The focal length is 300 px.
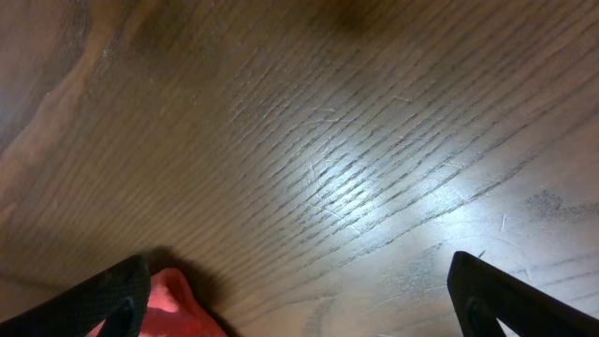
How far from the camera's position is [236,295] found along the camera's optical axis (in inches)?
8.10

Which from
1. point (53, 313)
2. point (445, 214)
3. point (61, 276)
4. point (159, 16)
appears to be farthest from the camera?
point (61, 276)

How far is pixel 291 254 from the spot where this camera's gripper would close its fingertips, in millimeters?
88

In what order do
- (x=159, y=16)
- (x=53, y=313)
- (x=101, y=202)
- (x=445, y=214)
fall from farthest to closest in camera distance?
(x=101, y=202) > (x=445, y=214) > (x=159, y=16) > (x=53, y=313)

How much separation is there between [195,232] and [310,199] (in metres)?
0.075

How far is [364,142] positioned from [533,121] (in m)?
0.071

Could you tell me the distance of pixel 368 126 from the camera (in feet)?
0.454

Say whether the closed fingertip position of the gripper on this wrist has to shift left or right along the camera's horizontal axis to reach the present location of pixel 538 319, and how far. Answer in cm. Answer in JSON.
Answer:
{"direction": "right", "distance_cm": 5.0}

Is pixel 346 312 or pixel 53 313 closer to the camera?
pixel 53 313

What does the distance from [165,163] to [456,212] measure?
6.06 inches

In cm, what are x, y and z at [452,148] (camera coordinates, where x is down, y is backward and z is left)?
(-0.9, -13.8, -7.1)

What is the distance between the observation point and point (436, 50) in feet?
0.394

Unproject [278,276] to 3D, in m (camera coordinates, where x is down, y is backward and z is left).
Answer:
(0.069, -0.192, 0.012)

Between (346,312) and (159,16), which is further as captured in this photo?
(346,312)

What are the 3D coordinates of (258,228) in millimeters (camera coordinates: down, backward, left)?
(35, -175, 22)

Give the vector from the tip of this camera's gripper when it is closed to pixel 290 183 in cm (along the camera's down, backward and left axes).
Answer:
(-2.7, -6.3, 0.3)

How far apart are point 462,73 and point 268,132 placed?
0.287ft

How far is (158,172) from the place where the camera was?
0.544ft

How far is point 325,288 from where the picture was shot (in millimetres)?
192

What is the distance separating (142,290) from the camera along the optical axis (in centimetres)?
9.2

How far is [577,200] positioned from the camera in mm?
143

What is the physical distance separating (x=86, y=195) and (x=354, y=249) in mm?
162

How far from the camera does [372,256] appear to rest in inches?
6.86

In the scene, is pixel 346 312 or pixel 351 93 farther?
pixel 346 312

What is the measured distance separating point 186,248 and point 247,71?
11.9 cm

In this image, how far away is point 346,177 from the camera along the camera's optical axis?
0.152m

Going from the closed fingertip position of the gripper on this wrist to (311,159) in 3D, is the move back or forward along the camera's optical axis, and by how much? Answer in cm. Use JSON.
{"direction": "forward", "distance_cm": 5.5}
